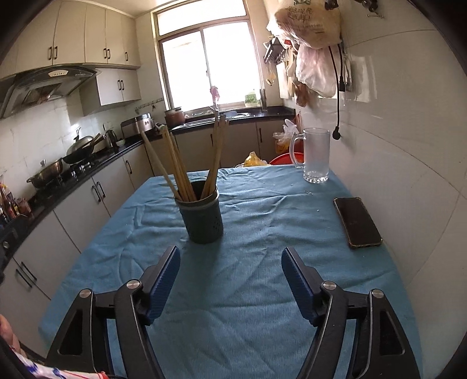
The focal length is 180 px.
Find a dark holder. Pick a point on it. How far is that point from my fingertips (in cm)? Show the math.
Where the fingertips would meet: at (231, 250), depth: about 12.9 cm
Dark holder: at (201, 217), depth: about 31.1 cm
Forward = object depth - fingertip depth = 31.1 - 12.9 = 18.2 cm
Right of the fingertips: about -5.1 cm
Down from the fingertips: about -0.8 cm
Distance = sqrt(forward^2 + right^2 + down^2) = sqrt(18.2^2 + (-5.1)^2 + (-0.8)^2) = 18.9 cm
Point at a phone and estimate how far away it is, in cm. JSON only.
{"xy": [362, 233], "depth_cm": 27.9}
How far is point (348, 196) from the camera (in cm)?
40.2
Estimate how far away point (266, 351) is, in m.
0.16
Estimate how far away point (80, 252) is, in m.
0.79
